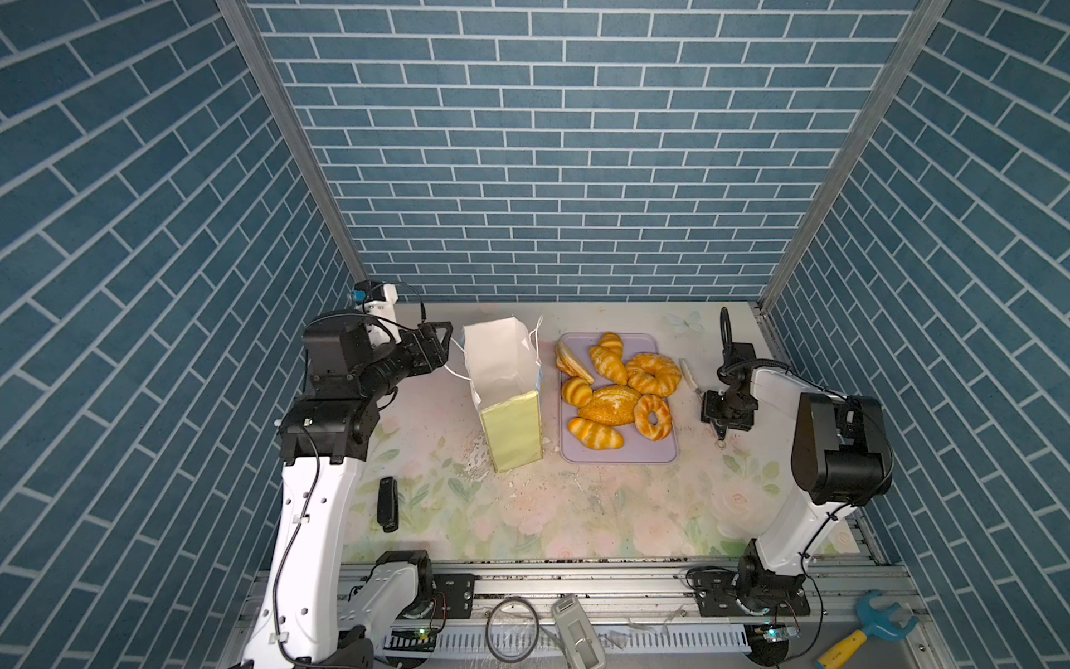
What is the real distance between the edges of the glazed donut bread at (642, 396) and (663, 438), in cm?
10.6
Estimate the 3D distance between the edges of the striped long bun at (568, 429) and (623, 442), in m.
0.129
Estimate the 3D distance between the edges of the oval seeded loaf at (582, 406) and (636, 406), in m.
0.126
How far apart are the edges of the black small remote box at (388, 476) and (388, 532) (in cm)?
10.7
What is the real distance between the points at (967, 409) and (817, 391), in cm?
32.1
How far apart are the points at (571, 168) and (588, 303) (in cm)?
42.4
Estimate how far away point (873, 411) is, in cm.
52.6
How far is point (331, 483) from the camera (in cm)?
41.3
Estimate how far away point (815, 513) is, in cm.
54.8
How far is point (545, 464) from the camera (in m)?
0.925
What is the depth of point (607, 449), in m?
0.921
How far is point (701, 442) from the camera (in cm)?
95.8
